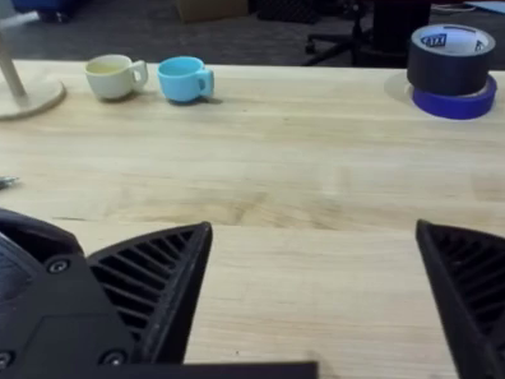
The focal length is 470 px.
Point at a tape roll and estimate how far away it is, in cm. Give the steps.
Position in the image: (443, 66)
Endpoints: (408, 54), (489, 65)
Size in the image = sqrt((489 - 408)^2 + (65 - 54)^2) = 82 px
Physical size: about 8.9 cm
Depth = focal length * physical size / size in the image = 470 * 8.9 / 82 = 51.0 cm
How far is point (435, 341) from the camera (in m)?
0.32
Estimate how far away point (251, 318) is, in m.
0.34
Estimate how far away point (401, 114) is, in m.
0.55
